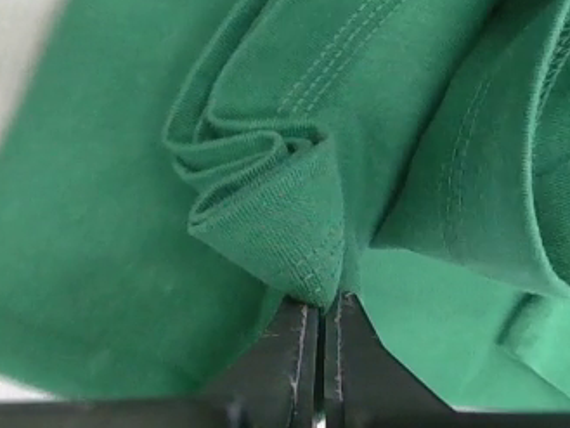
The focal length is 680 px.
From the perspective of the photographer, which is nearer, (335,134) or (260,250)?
(260,250)

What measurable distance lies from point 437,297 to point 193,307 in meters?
0.109

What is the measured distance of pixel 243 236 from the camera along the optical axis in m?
0.126

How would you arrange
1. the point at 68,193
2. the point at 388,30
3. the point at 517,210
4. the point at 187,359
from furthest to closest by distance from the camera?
the point at 187,359 > the point at 68,193 > the point at 388,30 > the point at 517,210

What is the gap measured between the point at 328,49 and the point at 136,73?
2.27 inches

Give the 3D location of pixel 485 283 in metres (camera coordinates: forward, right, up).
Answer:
(0.281, 0.085, -0.029)

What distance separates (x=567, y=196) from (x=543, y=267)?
18 mm

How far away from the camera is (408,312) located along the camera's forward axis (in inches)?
10.40

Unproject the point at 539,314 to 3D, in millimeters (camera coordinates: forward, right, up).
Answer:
(300, 116, -46)

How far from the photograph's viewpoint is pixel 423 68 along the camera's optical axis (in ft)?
0.499

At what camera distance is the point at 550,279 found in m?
0.132

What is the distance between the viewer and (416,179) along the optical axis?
0.154m

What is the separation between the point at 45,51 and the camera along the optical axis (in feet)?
0.577

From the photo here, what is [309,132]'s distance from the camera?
0.478 feet

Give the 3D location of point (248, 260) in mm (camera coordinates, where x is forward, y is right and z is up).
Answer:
(128, -7, -9)

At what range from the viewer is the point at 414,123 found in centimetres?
15.5

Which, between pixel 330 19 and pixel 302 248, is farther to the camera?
pixel 330 19

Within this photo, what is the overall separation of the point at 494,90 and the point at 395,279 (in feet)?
0.432

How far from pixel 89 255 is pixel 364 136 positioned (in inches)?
3.42

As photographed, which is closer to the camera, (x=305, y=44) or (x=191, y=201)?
(x=305, y=44)

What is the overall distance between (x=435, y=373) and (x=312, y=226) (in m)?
0.178

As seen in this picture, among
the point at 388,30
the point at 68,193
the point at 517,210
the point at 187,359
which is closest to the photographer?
the point at 517,210

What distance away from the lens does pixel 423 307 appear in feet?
0.878
